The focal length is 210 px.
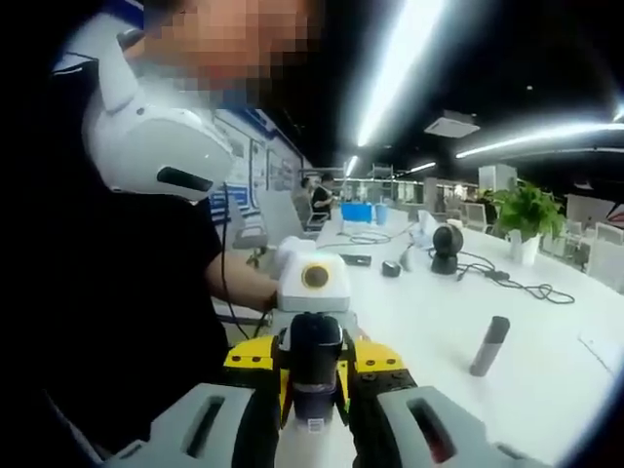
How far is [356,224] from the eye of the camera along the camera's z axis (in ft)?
4.335

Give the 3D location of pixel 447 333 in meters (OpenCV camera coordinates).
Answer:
(0.201, 0.151, 0.262)

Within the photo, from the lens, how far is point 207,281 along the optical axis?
31.9 centimetres

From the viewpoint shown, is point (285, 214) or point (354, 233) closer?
point (354, 233)

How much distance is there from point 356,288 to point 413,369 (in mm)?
258

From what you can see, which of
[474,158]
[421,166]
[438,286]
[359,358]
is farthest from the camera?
[421,166]

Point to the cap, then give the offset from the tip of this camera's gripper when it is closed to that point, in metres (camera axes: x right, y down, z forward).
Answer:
(315, 361), offset (-0.014, 0.002, -0.042)

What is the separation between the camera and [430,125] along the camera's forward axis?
3.001 metres

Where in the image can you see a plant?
(526, 214)

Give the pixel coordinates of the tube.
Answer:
(488,345)

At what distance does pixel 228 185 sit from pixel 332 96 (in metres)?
2.150

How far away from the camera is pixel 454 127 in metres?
2.756

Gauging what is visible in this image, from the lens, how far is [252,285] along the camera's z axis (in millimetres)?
326

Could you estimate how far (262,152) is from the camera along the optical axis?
115.52 inches

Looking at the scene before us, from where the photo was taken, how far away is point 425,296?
0.390 metres

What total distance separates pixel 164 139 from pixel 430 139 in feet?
16.831

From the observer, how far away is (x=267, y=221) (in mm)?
1161

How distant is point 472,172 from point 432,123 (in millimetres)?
1833

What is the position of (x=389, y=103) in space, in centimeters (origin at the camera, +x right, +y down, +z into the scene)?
(112.1, -225.5, 274.0)

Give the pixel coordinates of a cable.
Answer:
(521, 287)

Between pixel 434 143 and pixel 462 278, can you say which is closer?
pixel 462 278
